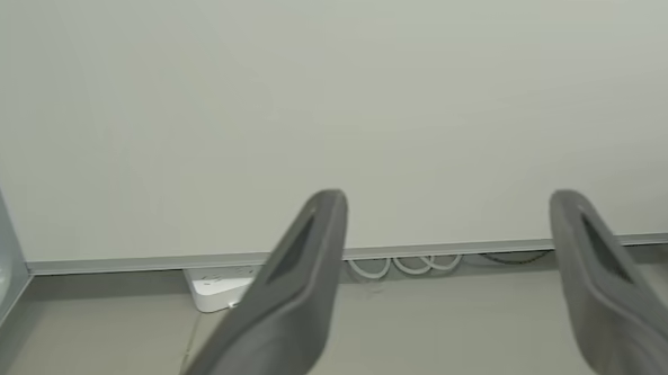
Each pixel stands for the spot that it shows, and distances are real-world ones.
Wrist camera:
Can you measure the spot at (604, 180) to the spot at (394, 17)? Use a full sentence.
The direct distance between the spot at (604, 180) and the spot at (394, 17) works out to 38.0 cm.

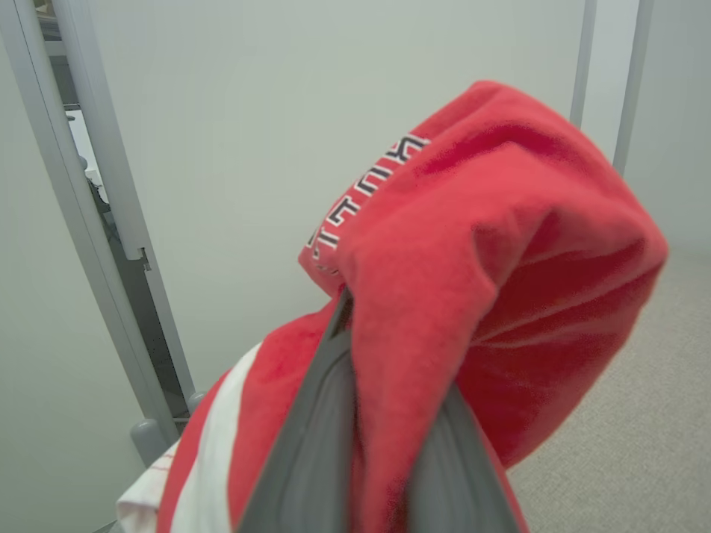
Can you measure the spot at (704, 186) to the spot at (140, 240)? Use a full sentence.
The direct distance between the spot at (704, 186) and the spot at (140, 240) works out to 108.2 cm.

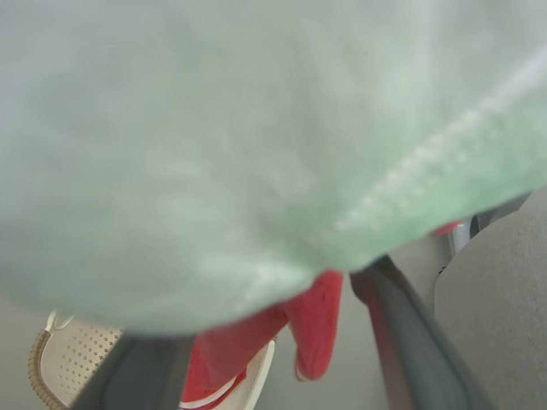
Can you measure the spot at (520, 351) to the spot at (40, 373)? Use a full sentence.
The direct distance between the spot at (520, 351) and the spot at (40, 373) works out to 53.8 cm.

